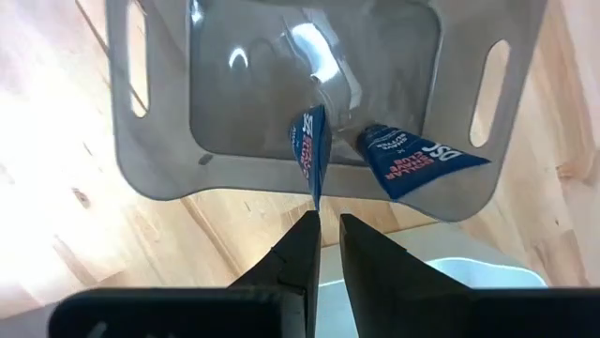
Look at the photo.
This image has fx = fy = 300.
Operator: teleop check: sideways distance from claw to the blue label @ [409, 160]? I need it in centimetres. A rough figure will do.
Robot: Right by 4 centimetres.
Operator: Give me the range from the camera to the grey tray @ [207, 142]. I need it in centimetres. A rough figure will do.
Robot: 23 centimetres.
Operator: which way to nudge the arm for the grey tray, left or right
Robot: Left.
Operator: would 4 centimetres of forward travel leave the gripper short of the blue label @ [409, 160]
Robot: Yes.
